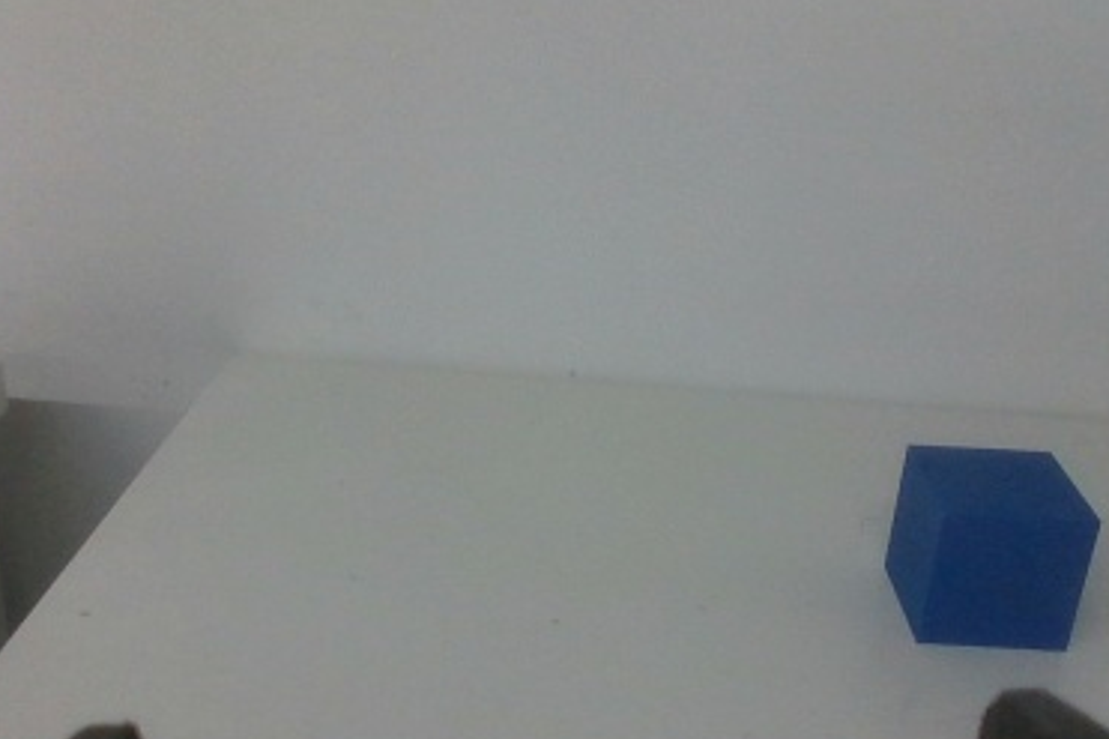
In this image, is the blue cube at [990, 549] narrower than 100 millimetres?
Yep
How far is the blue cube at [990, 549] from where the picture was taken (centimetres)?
44.5 centimetres
